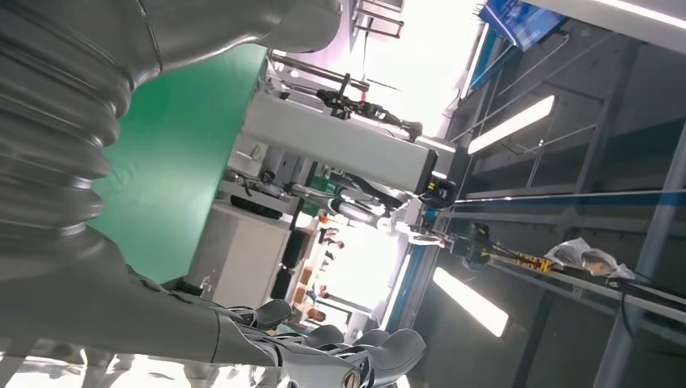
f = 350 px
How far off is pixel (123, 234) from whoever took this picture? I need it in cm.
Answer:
56.1cm
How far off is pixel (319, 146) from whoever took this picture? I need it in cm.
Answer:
177.1cm
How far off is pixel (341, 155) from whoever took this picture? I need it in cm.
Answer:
175.4cm
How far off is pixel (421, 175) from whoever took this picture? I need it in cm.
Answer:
168.6cm
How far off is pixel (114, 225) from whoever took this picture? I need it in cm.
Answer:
53.0cm
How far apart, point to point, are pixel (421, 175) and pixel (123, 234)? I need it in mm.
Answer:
1358mm
